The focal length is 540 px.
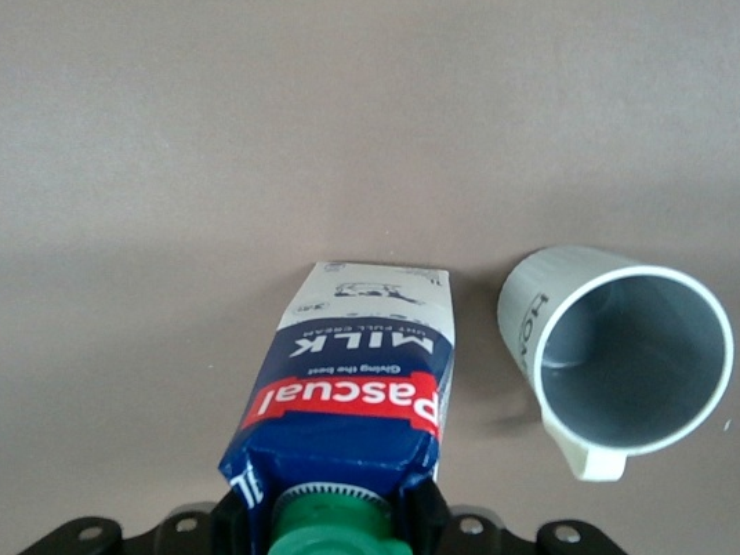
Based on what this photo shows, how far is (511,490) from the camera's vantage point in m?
0.333

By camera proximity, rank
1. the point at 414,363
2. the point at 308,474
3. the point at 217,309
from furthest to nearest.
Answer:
the point at 217,309
the point at 414,363
the point at 308,474

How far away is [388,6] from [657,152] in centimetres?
16.5

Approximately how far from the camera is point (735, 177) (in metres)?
0.293

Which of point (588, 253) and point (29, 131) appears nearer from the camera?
point (588, 253)

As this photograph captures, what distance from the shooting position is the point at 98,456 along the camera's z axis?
341 mm

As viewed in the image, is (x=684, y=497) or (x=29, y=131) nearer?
(x=29, y=131)

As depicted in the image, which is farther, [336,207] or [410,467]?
[336,207]

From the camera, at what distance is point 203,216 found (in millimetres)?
310

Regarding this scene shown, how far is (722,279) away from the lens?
0.303 m

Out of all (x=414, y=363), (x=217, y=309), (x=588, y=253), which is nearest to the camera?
(x=414, y=363)

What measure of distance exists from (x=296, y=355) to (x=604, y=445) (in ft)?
0.474

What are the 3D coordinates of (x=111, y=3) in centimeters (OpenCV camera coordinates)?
(-13.9, -14.7, 29.2)

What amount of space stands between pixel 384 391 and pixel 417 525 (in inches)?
1.41

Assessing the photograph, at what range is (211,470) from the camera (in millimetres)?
339

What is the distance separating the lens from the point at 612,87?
0.944 ft

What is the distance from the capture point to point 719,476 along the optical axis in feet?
1.067

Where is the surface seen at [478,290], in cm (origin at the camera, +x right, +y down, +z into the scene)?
(6.3, 0.8, 31.0)

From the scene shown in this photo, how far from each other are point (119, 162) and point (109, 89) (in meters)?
0.040

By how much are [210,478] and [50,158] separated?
0.216m

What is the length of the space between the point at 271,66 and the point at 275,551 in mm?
250

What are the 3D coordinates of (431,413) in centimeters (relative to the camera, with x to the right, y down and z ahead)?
(1.6, 3.6, 14.2)

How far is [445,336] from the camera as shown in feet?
0.665
